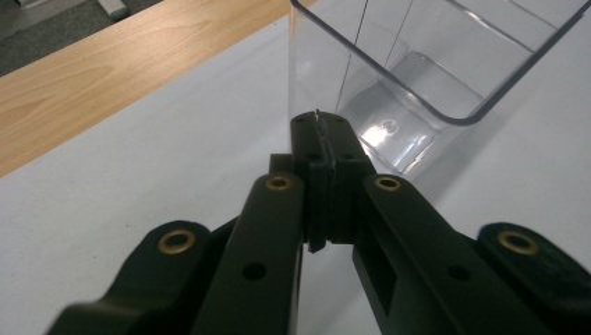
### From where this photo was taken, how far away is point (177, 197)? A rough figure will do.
~16 cm.

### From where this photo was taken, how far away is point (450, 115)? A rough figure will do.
~19 cm.

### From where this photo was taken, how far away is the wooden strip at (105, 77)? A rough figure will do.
~22 cm.

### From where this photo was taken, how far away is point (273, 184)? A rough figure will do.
~8 cm.

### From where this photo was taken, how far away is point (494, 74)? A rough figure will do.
~20 cm.

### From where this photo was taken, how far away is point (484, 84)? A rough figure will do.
~20 cm.

